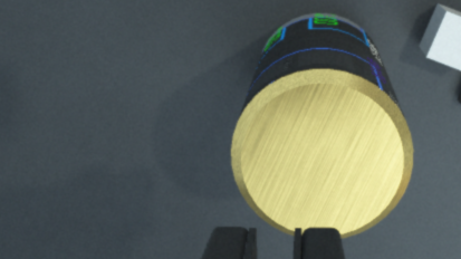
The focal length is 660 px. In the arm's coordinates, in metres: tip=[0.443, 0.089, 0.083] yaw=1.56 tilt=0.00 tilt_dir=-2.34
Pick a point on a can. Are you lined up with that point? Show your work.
Can: pixel (322, 131)
Going straight down, the gripper lands at: (287, 154)
Offset right in the picture: about 0.013 m
Offset up in the picture: about 0.009 m
Picture right, in the arm's axes = (cos(yaw), sin(yaw)) = (cos(1.56), sin(1.56)) = (0.011, 1.000)
Picture up, in the arm's axes = (-sin(yaw), cos(yaw)) = (-1.000, 0.011)
Move = offset right * picture right + offset up * picture up = 0.013 * (0.011, 1.000) + 0.009 * (-1.000, 0.011) = (-0.009, 0.013) m
Goal = tip + move = (0.443, 0.089) + (-0.009, 0.013) = (0.434, 0.102) m
Length of the move = sqrt((-0.009)^2 + 0.013^2) = 0.016 m
Lined up (within 0.02 m)? 0.016 < 0.02, so yes
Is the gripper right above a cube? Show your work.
Cube: pixel (455, 39)
Going straight down, the gripper lands at: (287, 154)
Offset right in the picture: about 0.079 m
Offset up in the picture: about 0.021 m
Picture right, in the arm's axes = (cos(yaw), sin(yaw)) = (cos(1.56), sin(1.56)) = (0.011, 1.000)
Picture up, in the arm's axes = (-sin(yaw), cos(yaw)) = (-1.000, 0.011)
Move = offset right * picture right + offset up * picture up = 0.079 * (0.011, 1.000) + 0.021 * (-1.000, 0.011) = (-0.020, 0.079) m
Goal = tip + move = (0.443, 0.089) + (-0.020, 0.079) = (0.423, 0.168) m
Length of the move = sqrt((-0.020)^2 + 0.079^2) = 0.081 m
Lined up (within 0.02 m)? 0.081 >= 0.02, so no
